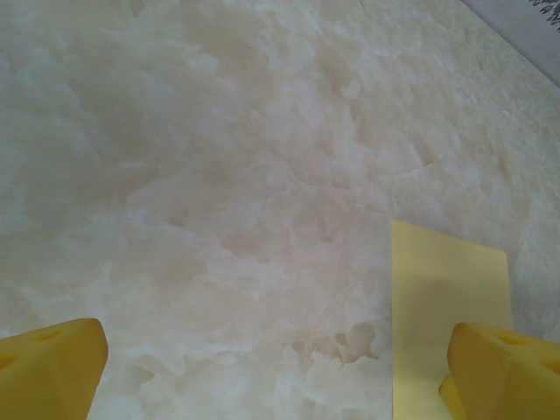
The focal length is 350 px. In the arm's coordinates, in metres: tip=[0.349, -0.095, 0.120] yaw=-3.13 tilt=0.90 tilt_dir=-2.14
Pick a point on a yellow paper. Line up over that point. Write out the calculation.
Yellow paper: pixel (450, 280)
Going straight down, the gripper lands at: (161, 321)
Gap right in the image ≈ 0.264 m
Gap up in the image ≈ 0.030 m
Image right, in the arm's axes = (cos(yaw), sin(yaw)) = (cos(-3.13), sin(-3.13)) = (-1.000, -0.012)
Image up, in the arm's axes = (-sin(yaw), cos(yaw)) = (0.012, -1.000)
Move = gap right · image right + gap up · image up = 0.264 · (-1.000, -0.012) + 0.030 · (0.012, -1.000) = (-0.264, -0.033) m
New position = tip + move = (0.349, -0.095) + (-0.264, -0.033) = (0.085, -0.128) m
Distance to move = √((-0.264)² + (-0.033)²) = 0.266 m
Lined up to begin with (within 0.02 m)? 0.266 ≥ 0.02, so no
